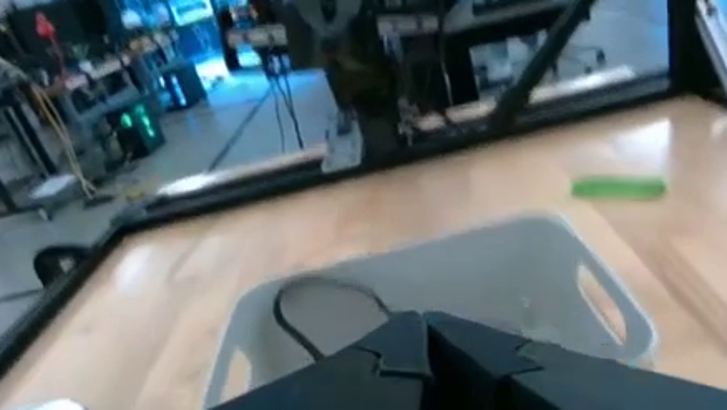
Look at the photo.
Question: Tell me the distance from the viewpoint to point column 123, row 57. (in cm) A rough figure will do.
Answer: 388 centimetres

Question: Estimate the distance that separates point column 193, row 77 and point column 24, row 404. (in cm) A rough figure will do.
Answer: 413 centimetres

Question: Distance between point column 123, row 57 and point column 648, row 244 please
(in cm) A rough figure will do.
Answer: 413 centimetres

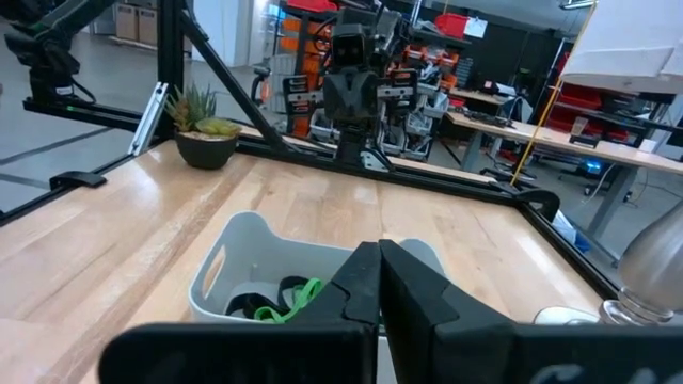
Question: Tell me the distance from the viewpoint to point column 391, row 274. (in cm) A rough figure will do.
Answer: 8 centimetres

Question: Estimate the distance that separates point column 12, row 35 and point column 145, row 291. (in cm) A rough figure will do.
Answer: 59 centimetres

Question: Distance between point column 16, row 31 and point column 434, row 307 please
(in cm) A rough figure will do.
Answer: 84 centimetres

